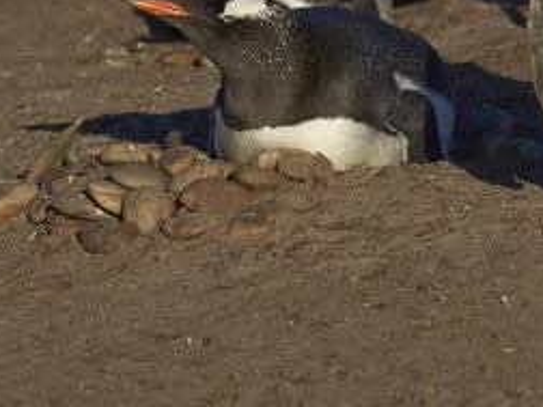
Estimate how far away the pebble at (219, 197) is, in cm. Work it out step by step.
Opposite edges: (181, 193), (250, 200)
Real span: about 16.3 cm
Span in pixels = sqrt((250 - 181)^2 + (200 - 193)^2) = 69 px
Focal length: about 4710 px
Distance = focal length * real span / span in pixels = 4710 * 16.3 / 69 = 1112.7 cm
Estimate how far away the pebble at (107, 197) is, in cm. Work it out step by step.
Opposite edges: (86, 189), (123, 203)
Real span: about 9.6 cm
Span in pixels = sqrt((123 - 86)^2 + (203 - 189)^2) = 40 px
Distance = focal length * real span / span in pixels = 4710 * 9.6 / 40 = 1130.4 cm
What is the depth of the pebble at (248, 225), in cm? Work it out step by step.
Opposite edges: (226, 229), (275, 218)
Real span: about 11.6 cm
Span in pixels = sqrt((275 - 226)^2 + (229 - 218)^2) = 50 px
Distance = focal length * real span / span in pixels = 4710 * 11.6 / 50 = 1092.7 cm
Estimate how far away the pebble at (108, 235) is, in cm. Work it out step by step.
Opposite edges: (77, 236), (139, 236)
Real span: about 14.6 cm
Span in pixels = 139 - 77 = 62 px
Distance = focal length * real span / span in pixels = 4710 * 14.6 / 62 = 1109.1 cm
